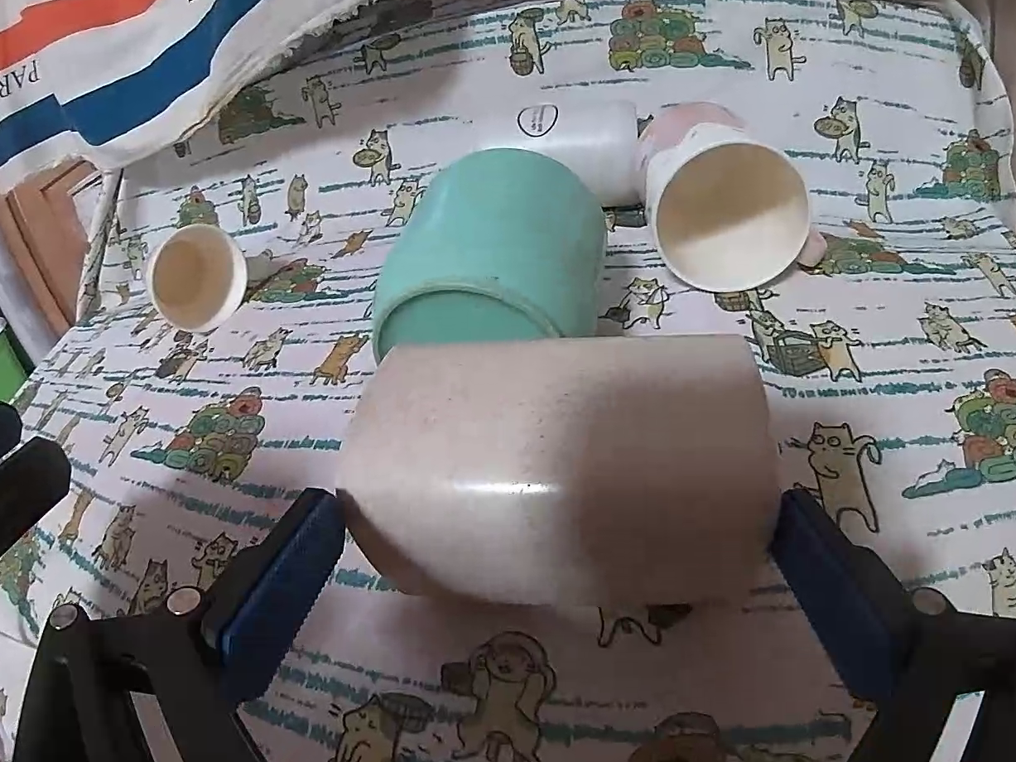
Operator: In a depth map where nearer surfaces are rendered brighter, which of the beige cup at (559, 465) or the white tumbler at (567, 126) would appear brighter?
Robot: the beige cup
Operator: To give the pink-patterned cup at (724, 209) more sideways clearance from the beige cup at (559, 465), which way should the pink-patterned cup at (724, 209) be slid in the image, right or left?
Robot: right
Operator: Starting above the white tumbler at (567, 126), does the gripper need to move left in the image to reach the pink-patterned cup at (724, 209)?
Robot: no
Operator: Suppose the photo is turned upside down. Does the beige cup at (559, 465) end up nearer the top than the white tumbler at (567, 126)?
Robot: yes
